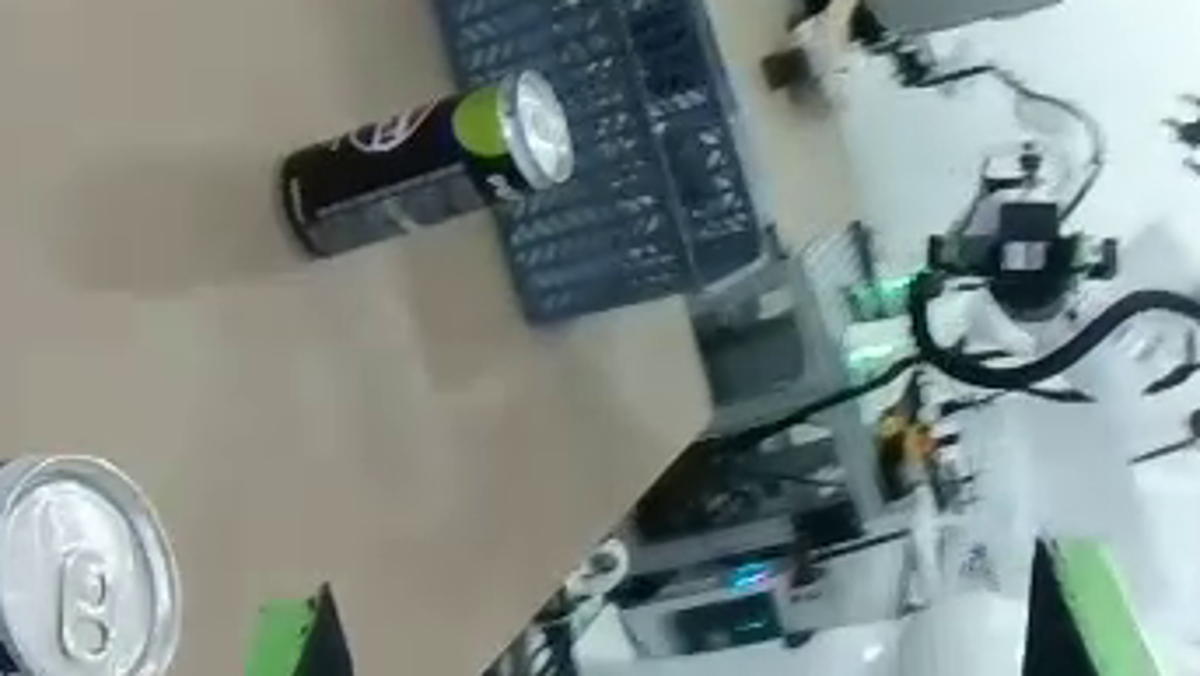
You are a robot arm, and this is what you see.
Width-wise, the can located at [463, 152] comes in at 2.0 inches.
